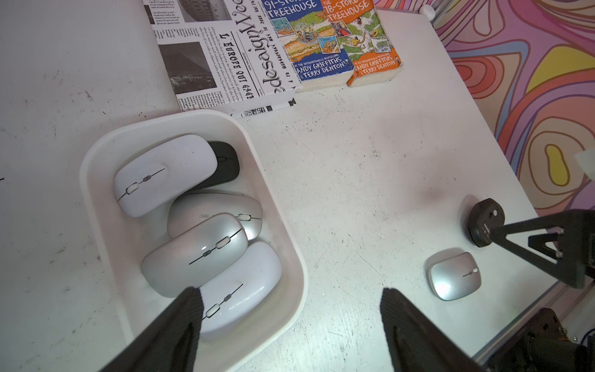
- Lateral offset, tool tip to the white storage box at pixel (127, 236)? No need to be exact.
- left: 8 inches
- Test item: indicate whether the white mouse at pixel (232, 293) is located left or right of the gripper.
- left
- What lateral offset separates the silver mouse at pixel (453, 275) from the gripper's fingertips? No need to be exact.
- right: 10 inches
- What's the approach distance from the fingertips to the white mouse at pixel (232, 293)? No need to be exact.
- roughly 4 inches
- How much farther forward along the approach axis is the white storage box at pixel (127, 236) than the fingertips? No need to be exact.
- roughly 5 inches
